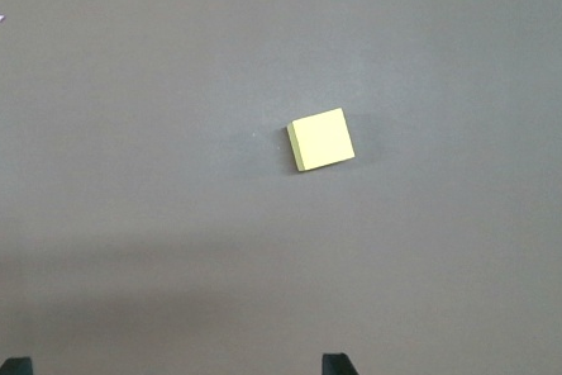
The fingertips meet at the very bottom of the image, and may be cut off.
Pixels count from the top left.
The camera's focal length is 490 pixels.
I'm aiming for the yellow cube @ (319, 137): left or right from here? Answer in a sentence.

Compared with the jaws, the yellow cube @ (319, 137) is off to the right.

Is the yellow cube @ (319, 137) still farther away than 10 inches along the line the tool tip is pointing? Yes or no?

Yes.

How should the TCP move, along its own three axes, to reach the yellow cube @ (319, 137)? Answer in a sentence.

Using the gripper's own axes, the move from the fingertips to the yellow cube @ (319, 137) is 5.4 inches right, 2.6 inches up and 15.9 inches forward.

